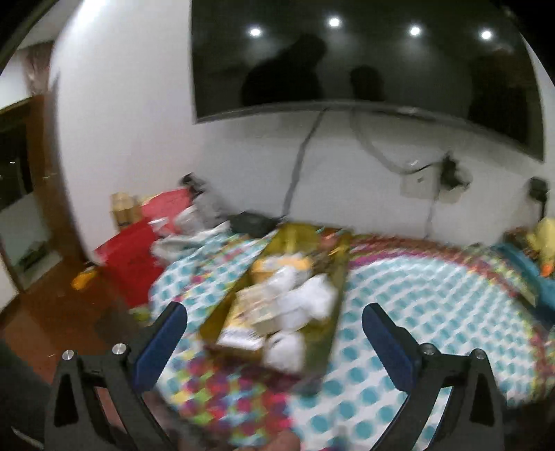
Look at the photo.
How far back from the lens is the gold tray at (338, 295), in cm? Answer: 30.8 cm.
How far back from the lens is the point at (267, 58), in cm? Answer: 32.0 cm.
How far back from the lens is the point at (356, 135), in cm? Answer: 43.1 cm.
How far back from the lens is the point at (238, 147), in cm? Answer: 54.3 cm.
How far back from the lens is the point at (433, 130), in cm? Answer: 34.9 cm.
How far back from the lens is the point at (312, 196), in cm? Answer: 54.2 cm.
